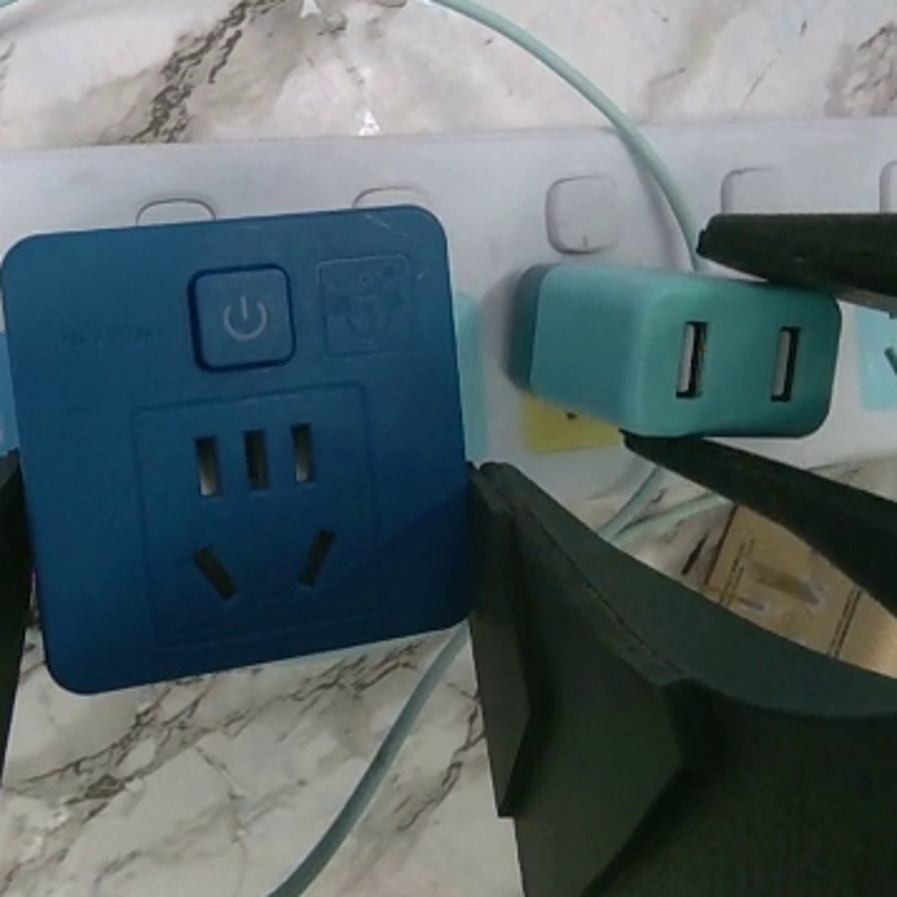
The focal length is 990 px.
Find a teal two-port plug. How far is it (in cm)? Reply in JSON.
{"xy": [652, 350], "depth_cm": 15.5}
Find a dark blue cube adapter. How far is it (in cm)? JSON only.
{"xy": [237, 385], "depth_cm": 12.7}
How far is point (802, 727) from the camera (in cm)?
5.3
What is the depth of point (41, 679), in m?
0.211
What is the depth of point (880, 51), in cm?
25.6
